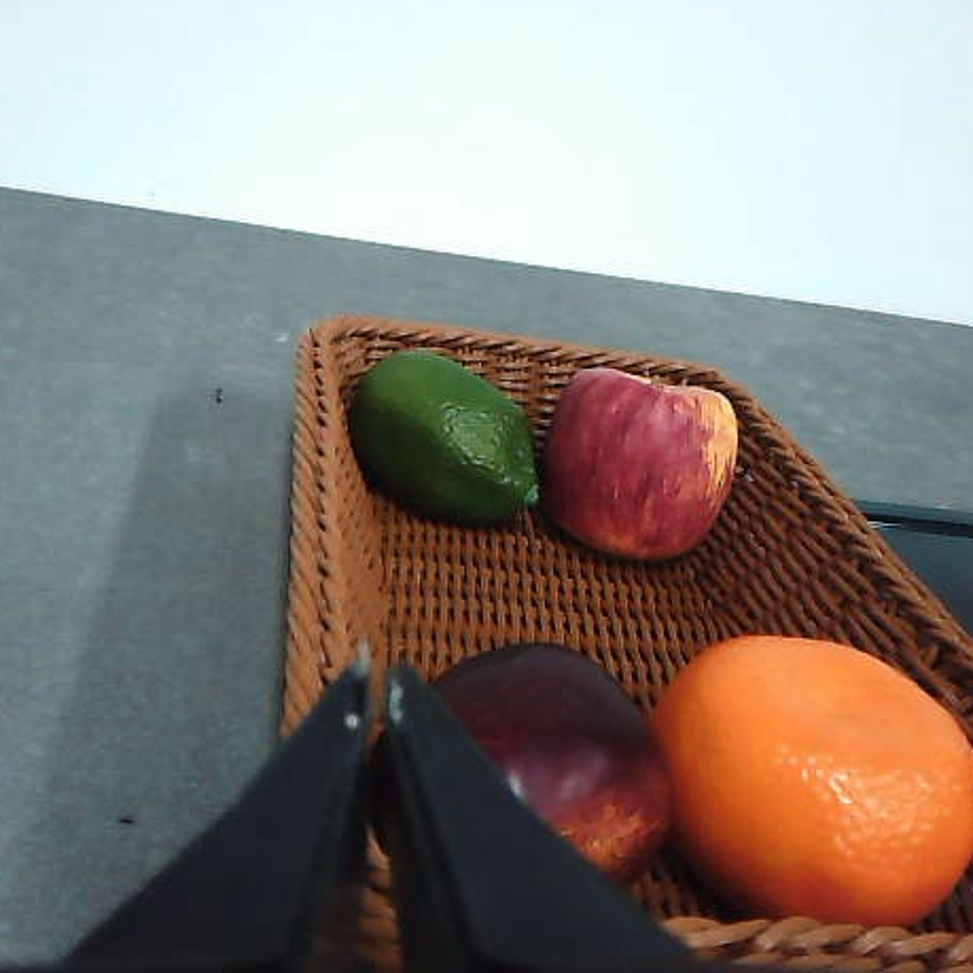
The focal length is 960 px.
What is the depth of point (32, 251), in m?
0.590
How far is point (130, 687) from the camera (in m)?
0.294
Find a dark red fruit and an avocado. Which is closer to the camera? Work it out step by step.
Dark red fruit: pixel (560, 751), depth ≈ 20.7 cm
Avocado: pixel (444, 435), depth ≈ 35.7 cm
Depths: 20.7 < 35.7
Answer: dark red fruit
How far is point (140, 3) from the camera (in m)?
0.627
